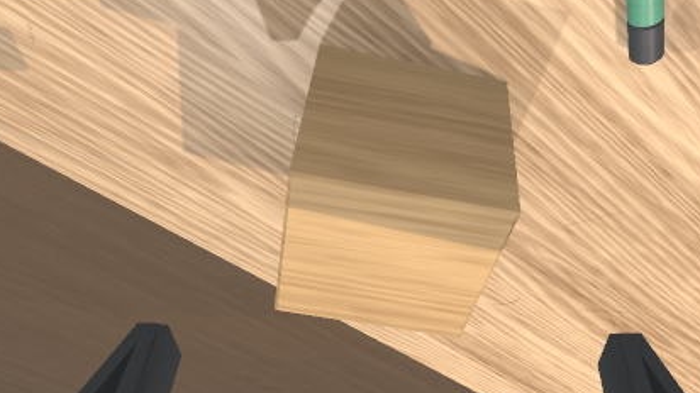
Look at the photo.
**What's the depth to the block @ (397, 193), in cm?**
approx. 13.2 cm

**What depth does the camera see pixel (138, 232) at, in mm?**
approx. 1230 mm

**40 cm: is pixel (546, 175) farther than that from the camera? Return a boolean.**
false

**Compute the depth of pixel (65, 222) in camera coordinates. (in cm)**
approx. 123.0 cm

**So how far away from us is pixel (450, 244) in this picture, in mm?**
approx. 141 mm

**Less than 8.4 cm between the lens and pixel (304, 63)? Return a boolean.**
false

